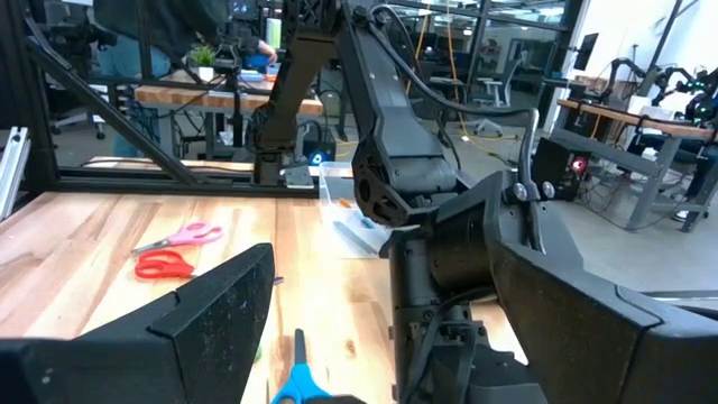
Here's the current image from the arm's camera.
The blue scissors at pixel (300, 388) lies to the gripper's left.
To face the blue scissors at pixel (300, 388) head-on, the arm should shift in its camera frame down.
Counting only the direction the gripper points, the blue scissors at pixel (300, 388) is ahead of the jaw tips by 14.0 cm.
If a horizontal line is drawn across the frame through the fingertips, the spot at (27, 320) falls below it.
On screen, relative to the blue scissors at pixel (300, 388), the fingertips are higher.
